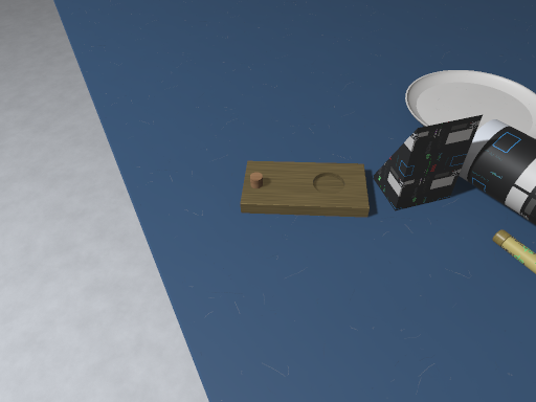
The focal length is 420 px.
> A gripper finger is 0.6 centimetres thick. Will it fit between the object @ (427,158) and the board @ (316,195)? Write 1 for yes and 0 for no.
1
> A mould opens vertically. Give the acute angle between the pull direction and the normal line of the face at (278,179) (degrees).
0
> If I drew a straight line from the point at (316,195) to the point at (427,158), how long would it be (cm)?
10.9
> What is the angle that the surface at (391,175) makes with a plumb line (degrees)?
0
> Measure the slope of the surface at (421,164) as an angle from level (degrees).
90
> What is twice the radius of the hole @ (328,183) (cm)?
3.3
